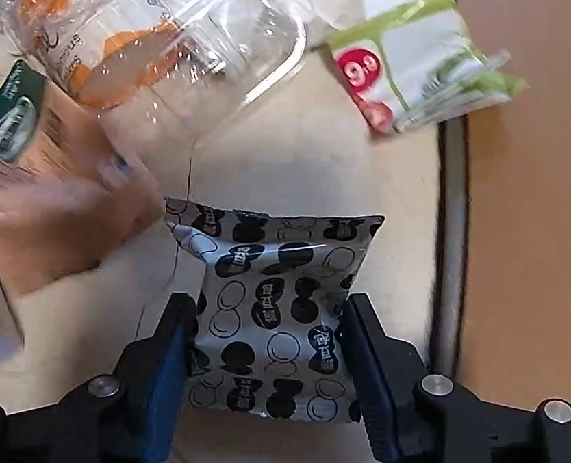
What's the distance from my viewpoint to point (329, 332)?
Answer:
~4.2 inches
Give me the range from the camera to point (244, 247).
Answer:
~4.2 inches
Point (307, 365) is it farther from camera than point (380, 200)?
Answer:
no
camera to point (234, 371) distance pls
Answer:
~4.2 inches
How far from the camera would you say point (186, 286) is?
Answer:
~5.4 inches
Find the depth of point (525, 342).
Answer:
~4.8 inches
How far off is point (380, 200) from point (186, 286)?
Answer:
~2.9 inches
